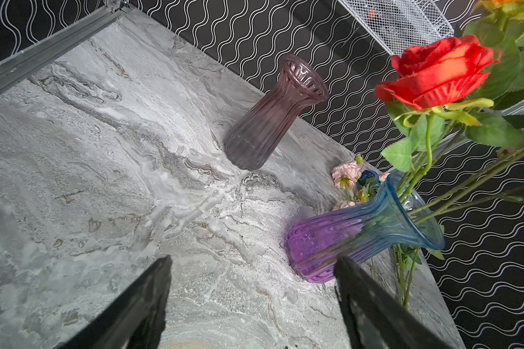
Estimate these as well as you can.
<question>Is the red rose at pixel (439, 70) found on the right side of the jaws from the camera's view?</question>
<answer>Yes</answer>
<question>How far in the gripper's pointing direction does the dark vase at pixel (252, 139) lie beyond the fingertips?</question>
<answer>Around 30.1 centimetres forward.</answer>
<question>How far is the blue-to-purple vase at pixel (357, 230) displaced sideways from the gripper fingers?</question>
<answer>Probably 14.9 centimetres to the right.</answer>
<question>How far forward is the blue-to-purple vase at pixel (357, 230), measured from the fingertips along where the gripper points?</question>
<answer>Looks like 15.7 centimetres.</answer>
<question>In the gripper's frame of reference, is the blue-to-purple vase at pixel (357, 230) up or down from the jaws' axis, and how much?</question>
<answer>Go 13.5 centimetres down.</answer>
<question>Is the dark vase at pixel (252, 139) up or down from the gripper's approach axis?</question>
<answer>Move the gripper down.</answer>
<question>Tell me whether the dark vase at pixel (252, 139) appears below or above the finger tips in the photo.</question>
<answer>In the photo, the dark vase at pixel (252, 139) is above the finger tips.</answer>
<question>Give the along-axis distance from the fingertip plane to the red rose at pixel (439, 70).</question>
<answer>12.2 centimetres in the pointing direction.</answer>
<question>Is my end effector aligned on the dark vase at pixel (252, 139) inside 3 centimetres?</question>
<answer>No</answer>
